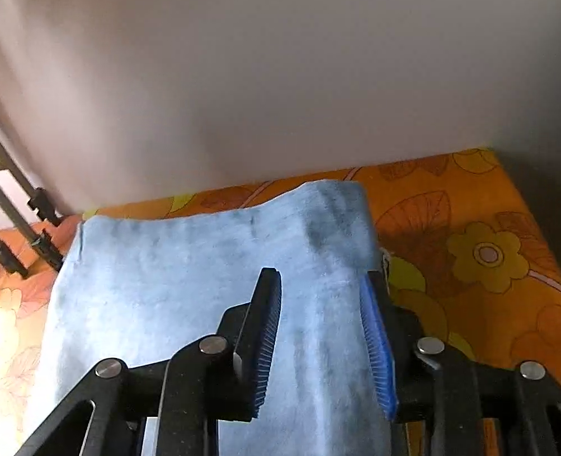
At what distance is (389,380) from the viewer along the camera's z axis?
7.3cm

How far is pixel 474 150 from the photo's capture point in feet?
0.931

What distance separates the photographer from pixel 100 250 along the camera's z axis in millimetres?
246

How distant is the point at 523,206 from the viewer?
233 mm

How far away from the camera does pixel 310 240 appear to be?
183 millimetres

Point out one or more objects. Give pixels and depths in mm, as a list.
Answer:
- pants [180,287]: 212 mm

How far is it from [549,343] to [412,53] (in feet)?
0.749

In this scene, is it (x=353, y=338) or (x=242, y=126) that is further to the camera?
(x=242, y=126)

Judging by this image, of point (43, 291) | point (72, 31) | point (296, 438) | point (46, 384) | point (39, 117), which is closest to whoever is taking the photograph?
point (296, 438)

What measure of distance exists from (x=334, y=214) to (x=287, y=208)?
0.029 meters

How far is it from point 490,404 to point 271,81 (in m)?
0.249

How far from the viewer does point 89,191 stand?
35.0cm

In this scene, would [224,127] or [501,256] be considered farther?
[224,127]

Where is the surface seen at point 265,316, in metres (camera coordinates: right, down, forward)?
(-0.004, 0.024, 0.093)

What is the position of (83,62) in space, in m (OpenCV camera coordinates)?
(-0.171, -0.132, 0.234)

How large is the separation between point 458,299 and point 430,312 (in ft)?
0.070

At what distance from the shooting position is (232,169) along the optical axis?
31.9 centimetres

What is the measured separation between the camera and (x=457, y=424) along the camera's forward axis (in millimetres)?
51
